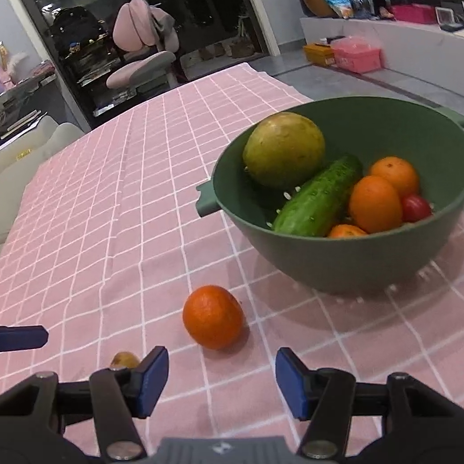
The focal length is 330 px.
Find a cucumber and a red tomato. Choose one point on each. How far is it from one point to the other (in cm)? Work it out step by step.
Cucumber: at (310, 213), depth ≈ 21.7 cm
Red tomato: at (417, 209), depth ≈ 23.4 cm
Difference in the image plane ≈ 9.8 cm
Depth difference = 23.4 - 21.7 = 1.7 cm
Distance = √(difference in the image plane² + depth difference²) = √(9.8² + 1.7²) = 9.9 cm
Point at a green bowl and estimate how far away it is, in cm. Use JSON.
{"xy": [367, 127], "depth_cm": 28.3}
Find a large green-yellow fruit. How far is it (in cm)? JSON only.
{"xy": [283, 153], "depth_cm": 24.5}
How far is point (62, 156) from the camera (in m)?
0.846
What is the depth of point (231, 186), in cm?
26.3
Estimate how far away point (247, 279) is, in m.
0.286
